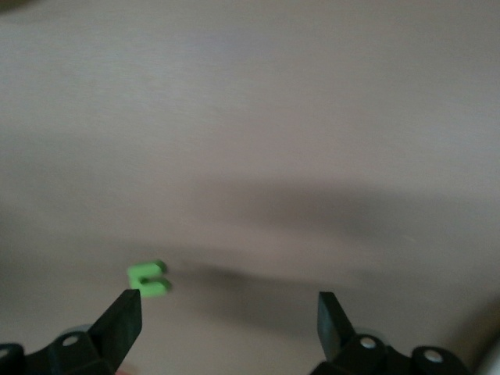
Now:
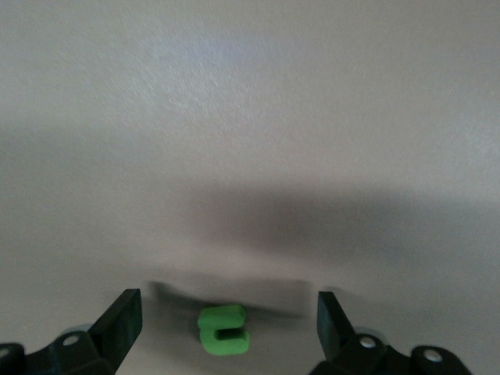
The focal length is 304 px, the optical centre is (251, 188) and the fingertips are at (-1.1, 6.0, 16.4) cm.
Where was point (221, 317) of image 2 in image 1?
[144, 268]
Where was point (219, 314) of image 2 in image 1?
[143, 266]
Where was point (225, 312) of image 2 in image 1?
[147, 265]
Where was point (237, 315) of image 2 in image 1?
[157, 268]
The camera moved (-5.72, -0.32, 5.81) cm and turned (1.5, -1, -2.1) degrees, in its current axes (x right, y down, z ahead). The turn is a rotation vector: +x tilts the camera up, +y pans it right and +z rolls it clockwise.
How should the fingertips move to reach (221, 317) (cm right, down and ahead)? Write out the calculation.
Same point in image 1: (144, 268)
Lens distortion: small
Corrected for the turn = (144, 268) rotated by (-1.5, 1, 2.1) degrees = (146, 272)
Shift in x = 146 − 221 = -75 px
Pixels from centre = 146 − 251 = -105 px
Depth = (focal length × move right − pixels from centre × move ahead) ÷ shift = (304 × (-5.72) − (-105) × 5.81) ÷ (-75) = (-1738.88 − (-610.05)) ÷ (-75) = -1128.83 ÷ (-75) = 15.1 cm
Right of the camera = (x − centre x) × depth ÷ focal length = (221 − 251) × 15.1 ÷ 304 = -1.5 cm
Down from the camera = (y − centre y) × depth ÷ focal length = (317 − 188) × 15.1 ÷ 304 = 6.4 cm
Offset = (right, down, depth) − fingertips = (-1.5, 6.4, 15.1) − (-1.1, 6.0, 16.4) = (-0.4, 0.4, -1.3) cm
Is that point where the fingertips would close? yes
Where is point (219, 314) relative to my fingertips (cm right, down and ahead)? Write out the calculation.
Same point in image 1: (143, 266)
Lens distortion: small
Corrected for the turn = (143, 266) rotated by (-1.5, 1, 2.1) degrees = (145, 270)
Shift in x = 145 − 219 = -74 px
Pixels from centre = 145 − 251 = -106 px
Depth = (focal length × move right − pixels from centre × move ahead) ÷ shift = (304 × (-5.72) − (-106) × 5.81) ÷ (-74) = (-1738.88 − (-615.86)) ÷ (-74) = -1123.02 ÷ (-74) = 15.2 cm
Right of the camera = (x − centre x) × depth ÷ focal length = (219 − 251) × 15.2 ÷ 304 = -1.6 cm
Down from the camera = (y − centre y) × depth ÷ focal length = (314 − 188) × 15.2 ÷ 304 = 6.3 cm
Offset = (right, down, depth) − fingertips = (-1.6, 6.3, 15.2) − (-1.1, 6.0, 16.4) = (-0.5, 0.3, -1.2) cm
Is that point where the fingertips would close? yes
